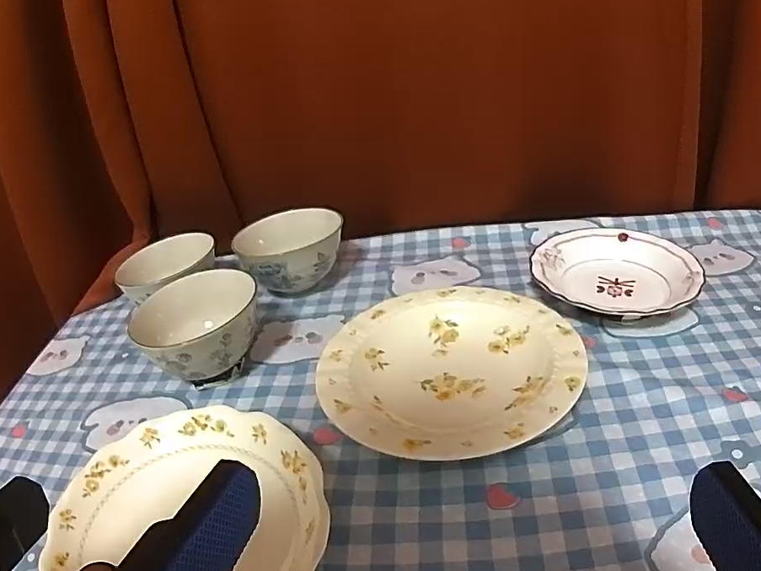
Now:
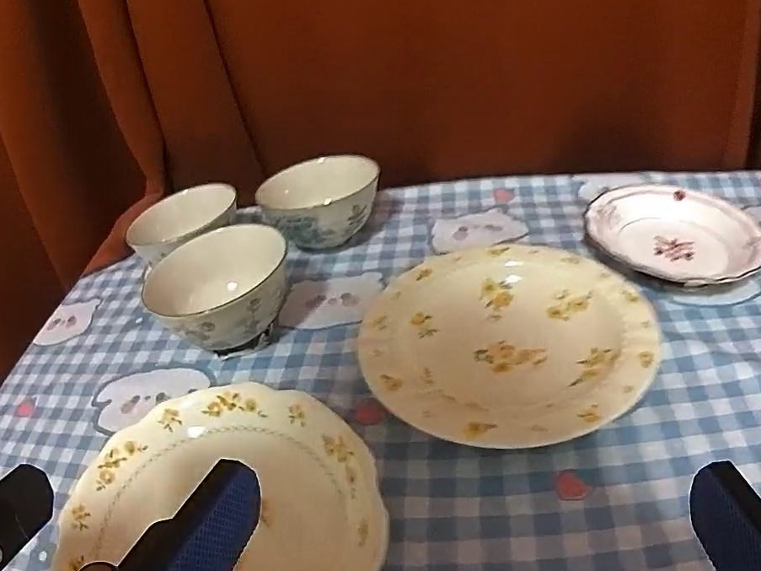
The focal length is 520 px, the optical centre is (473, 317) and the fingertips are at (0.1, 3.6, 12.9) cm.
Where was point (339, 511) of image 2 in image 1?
[292, 515]
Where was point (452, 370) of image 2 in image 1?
[399, 398]
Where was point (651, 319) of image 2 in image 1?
[581, 349]
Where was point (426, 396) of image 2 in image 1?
[373, 419]
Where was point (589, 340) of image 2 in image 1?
[525, 369]
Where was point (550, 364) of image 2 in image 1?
[488, 392]
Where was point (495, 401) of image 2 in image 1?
[435, 422]
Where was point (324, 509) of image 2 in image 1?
[279, 513]
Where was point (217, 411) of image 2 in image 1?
[192, 431]
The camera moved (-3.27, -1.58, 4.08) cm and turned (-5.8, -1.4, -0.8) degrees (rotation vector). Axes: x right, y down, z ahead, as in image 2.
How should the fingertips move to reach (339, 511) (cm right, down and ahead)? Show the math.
Same point in image 1: (292, 515)
Lens distortion: too large to triangulate
Estimated depth ≈ 26.7 cm
Right of the camera ≈ -7.4 cm
Down from the camera ≈ 10.8 cm
From the fingertips = (right, down, depth) − fingertips = (-7.4, 10.8, 26.7) − (0.1, 3.6, 12.9) = (-7.5, 7.2, 13.8) cm
If I closed now, would that point be between the fingertips? no
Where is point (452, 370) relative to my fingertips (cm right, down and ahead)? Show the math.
Same point in image 1: (399, 398)
Lens distortion: small
Without the rotation = (399, 398) rotated by (5.8, 1.4, 0.8) degrees = (412, 344)
Shift in x = 412 − 452 = -40 px
Pixels from centre = 412 − 473 = -61 px
Depth = (focal length × move right − pixels from centre × move ahead) ÷ shift = (520 × (-3.27) − (-61) × 4.08) ÷ (-40) = (-1700.4 − (-248.88)) ÷ (-40) = -1451.52 ÷ (-40) = 36.3 cm
Right of the camera = (x − centre x) × depth ÷ focal length = (452 − 473) × 36.3 ÷ 520 = -1.5 cm
Down from the camera = (y − centre y) × depth ÷ focal length = (370 − 317) × 36.3 ÷ 520 = 3.7 cm
From the fingertips = (right, down, depth) − fingertips = (-1.5, 3.7, 36.3) − (0.1, 3.6, 12.9) = (-1.6, 0.1, 23.4) cm
If I closed now, would that point be between the fingertips? no
